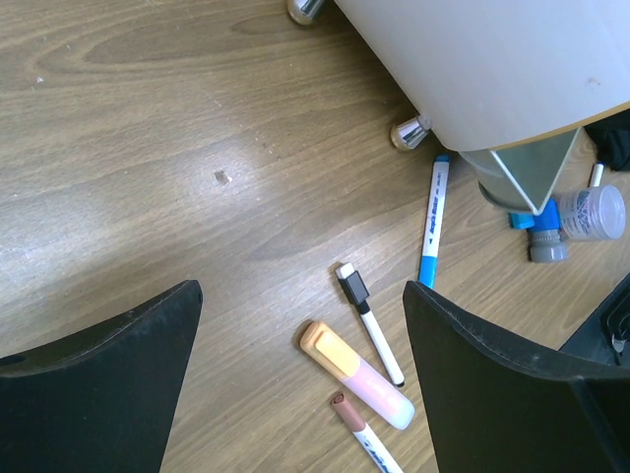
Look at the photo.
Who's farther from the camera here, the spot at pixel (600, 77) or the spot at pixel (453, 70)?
spot at pixel (453, 70)

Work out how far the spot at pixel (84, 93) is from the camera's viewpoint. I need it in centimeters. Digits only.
21.6

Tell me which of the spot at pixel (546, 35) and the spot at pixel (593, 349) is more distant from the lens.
spot at pixel (593, 349)

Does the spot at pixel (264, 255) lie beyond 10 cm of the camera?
Yes

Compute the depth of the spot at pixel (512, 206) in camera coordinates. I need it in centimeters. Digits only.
28.8

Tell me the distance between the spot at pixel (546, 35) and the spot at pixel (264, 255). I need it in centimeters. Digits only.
19.7

